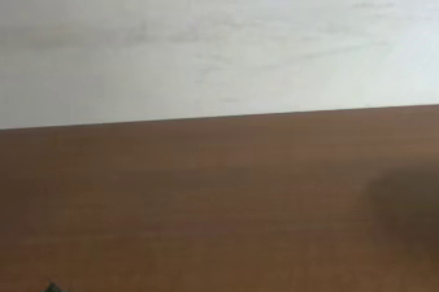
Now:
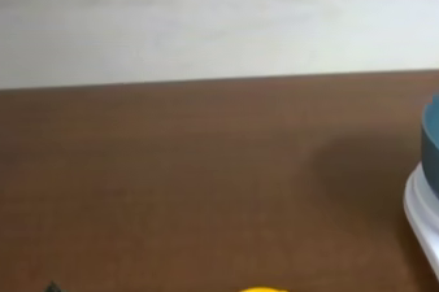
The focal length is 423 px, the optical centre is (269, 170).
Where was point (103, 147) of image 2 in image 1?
[142, 180]
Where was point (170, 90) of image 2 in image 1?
[213, 125]
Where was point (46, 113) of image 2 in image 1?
[88, 148]
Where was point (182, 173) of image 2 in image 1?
[224, 206]
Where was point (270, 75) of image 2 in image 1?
[316, 111]
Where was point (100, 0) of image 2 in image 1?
[146, 37]
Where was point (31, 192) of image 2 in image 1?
[66, 225]
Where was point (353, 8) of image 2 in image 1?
[403, 39]
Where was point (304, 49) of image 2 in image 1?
[351, 83]
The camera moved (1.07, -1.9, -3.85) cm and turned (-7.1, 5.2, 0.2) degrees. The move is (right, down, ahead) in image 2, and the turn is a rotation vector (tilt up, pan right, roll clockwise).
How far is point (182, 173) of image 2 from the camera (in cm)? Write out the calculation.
Same point in image 1: (224, 206)
Lens distortion: small
Corrected for the turn = (224, 206) rotated by (7.1, -5.2, -0.2) degrees = (185, 154)
Parallax in y = 154 - 173 = -19 px
Pixels from centre = 154 - 170 = -16 px
Depth = (focal length * move down - pixels from centre * move ahead) / parallax = (423 * (-1.9) - (-16) * (-3.85)) / (-19) = (-803.7 - 61.6) / (-19) = -865.3 / (-19) = 45.5 cm
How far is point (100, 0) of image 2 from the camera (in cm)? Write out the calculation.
Same point in image 1: (146, 37)
Lens distortion: small
Corrected for the turn = (146, 37) rotated by (7.1, -5.2, -0.2) degrees = (95, -28)
Parallax in y = -28 - 0 = -28 px
Pixels from centre = -28 - 170 = -198 px
Depth = (focal length * move down - pixels from centre * move ahead) / parallax = (423 * (-1.9) - (-198) * (-3.85)) / (-28) = (-803.7 - 762.3) / (-28) = -1566 / (-28) = 55.9 cm
